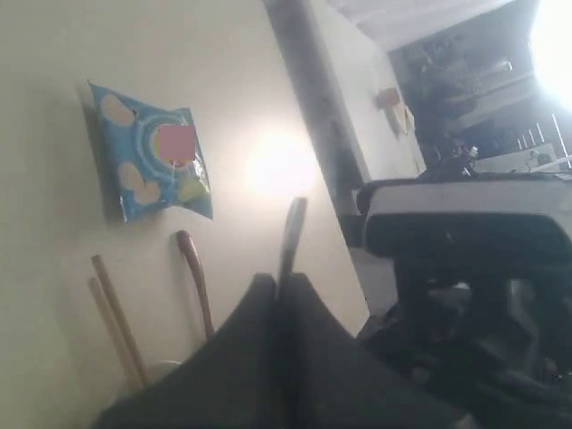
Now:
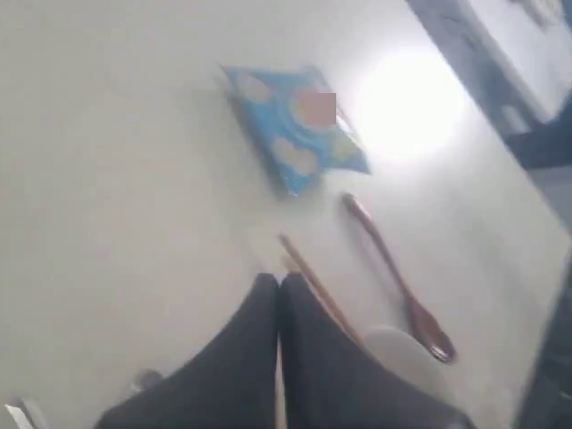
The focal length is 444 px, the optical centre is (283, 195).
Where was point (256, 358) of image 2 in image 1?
on the gripper
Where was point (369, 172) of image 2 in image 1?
[210, 216]
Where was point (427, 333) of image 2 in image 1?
hidden
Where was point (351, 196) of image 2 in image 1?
[185, 233]
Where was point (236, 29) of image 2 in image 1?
[117, 49]
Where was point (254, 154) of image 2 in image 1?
[98, 172]
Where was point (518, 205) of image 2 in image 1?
[334, 277]
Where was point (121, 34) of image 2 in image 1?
out of view
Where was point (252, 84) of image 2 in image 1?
[116, 106]
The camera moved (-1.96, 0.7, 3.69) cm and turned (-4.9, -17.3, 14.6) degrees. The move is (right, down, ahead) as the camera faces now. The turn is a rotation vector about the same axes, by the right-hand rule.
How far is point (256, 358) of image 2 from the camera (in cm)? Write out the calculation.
In image 1: it moves with the camera, so can't triangulate
Depth by eye: about 7.4 cm
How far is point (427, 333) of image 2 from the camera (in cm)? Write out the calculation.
In image 1: hidden, so can't triangulate
Depth by eye: about 42.6 cm
